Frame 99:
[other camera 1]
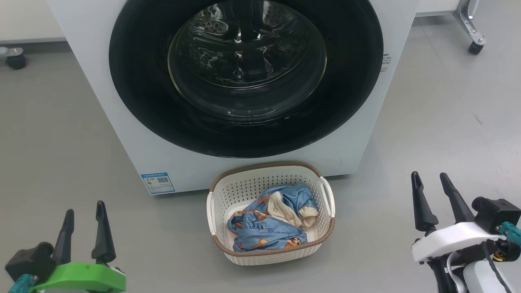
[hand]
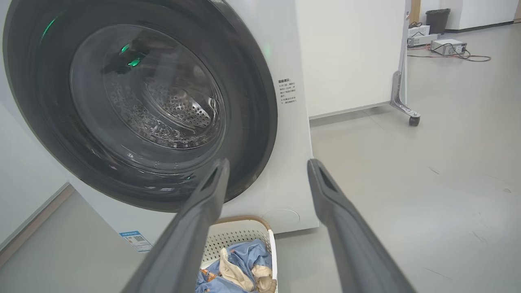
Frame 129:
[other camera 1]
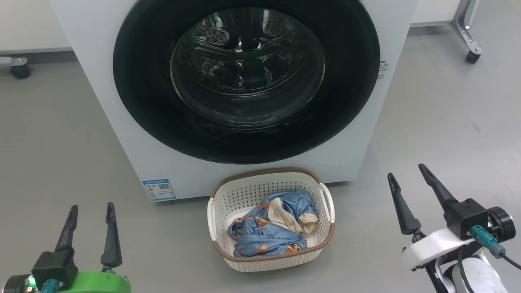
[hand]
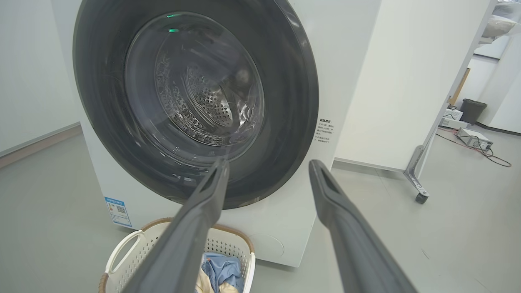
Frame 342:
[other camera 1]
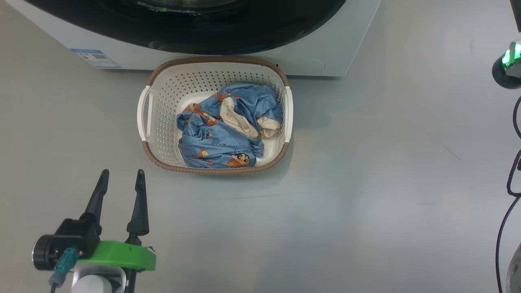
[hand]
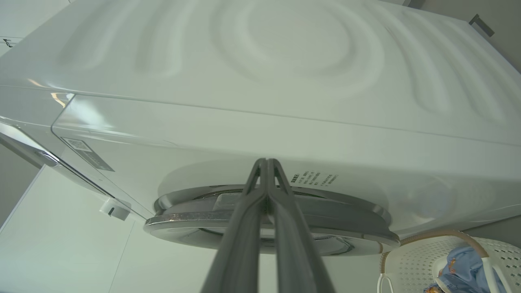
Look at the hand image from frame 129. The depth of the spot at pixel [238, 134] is 42.9 cm.
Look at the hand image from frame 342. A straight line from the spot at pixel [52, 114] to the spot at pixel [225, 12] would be 31.6 cm long.
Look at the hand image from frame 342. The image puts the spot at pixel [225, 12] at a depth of 37.3 cm.
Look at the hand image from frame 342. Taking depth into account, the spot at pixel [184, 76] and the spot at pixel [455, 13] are 75.3 cm apart.
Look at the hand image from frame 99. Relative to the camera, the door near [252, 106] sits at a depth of 33.8 cm.
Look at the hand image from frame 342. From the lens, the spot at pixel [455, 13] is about 52.2 cm away.
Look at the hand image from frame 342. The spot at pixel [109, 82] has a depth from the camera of 23.8 cm.
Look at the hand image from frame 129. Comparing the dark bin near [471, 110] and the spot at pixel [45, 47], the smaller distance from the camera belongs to the spot at pixel [45, 47].
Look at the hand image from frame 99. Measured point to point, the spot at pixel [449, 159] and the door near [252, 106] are 81.4 cm apart.
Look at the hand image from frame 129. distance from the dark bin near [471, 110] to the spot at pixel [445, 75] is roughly 240.0 cm
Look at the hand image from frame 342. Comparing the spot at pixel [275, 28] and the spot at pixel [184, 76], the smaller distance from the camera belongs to the spot at pixel [184, 76].
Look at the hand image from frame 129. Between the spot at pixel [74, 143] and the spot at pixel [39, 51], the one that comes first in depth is the spot at pixel [39, 51].
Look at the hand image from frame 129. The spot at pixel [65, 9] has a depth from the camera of 32.7 cm.
